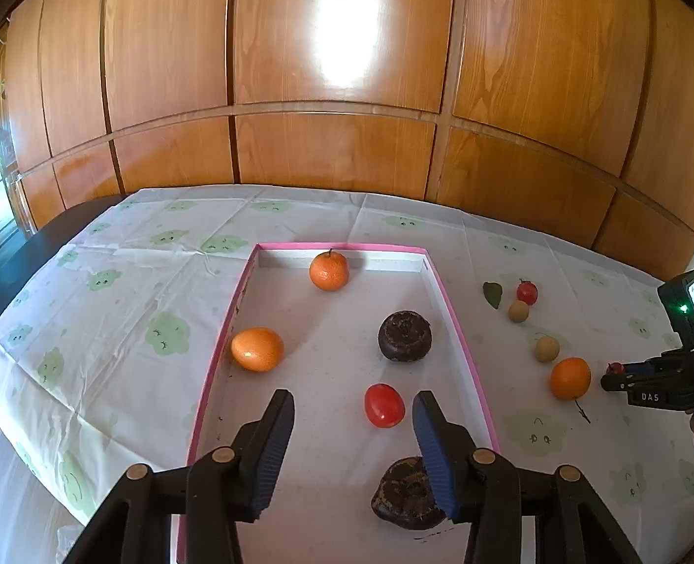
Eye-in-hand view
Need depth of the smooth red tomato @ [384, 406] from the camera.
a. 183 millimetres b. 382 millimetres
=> a
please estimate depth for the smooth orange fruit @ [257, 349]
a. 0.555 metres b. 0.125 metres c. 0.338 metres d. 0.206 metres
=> d
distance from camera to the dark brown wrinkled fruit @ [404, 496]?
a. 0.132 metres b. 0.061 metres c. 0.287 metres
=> a
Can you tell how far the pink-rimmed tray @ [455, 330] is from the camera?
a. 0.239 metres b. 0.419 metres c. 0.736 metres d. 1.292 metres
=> a
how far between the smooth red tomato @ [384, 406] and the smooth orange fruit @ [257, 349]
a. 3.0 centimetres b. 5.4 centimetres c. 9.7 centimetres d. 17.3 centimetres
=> c
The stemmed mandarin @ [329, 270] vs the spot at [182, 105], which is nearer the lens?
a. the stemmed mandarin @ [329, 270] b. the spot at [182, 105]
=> a
